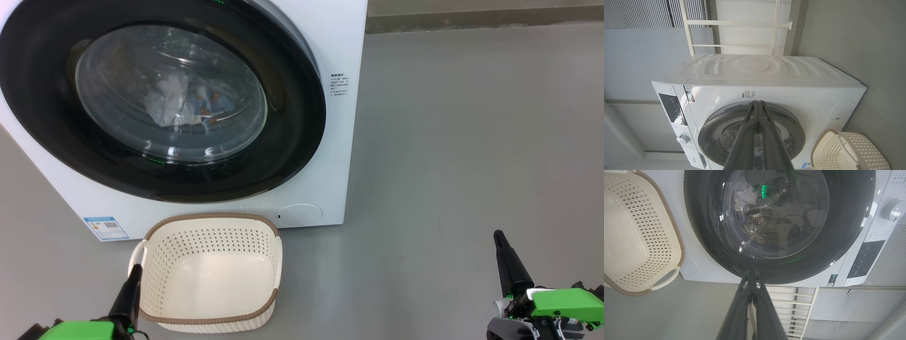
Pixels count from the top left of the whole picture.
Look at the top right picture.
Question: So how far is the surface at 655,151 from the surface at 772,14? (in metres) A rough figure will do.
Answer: roughly 2.74 m

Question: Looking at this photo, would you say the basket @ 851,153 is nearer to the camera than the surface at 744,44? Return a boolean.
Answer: True

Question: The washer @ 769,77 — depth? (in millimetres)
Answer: Around 434 mm.

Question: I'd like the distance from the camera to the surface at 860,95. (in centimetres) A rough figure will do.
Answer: Somewhere near 40 cm.

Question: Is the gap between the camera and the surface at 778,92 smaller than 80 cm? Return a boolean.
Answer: True

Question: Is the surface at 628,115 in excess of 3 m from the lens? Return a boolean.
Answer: False

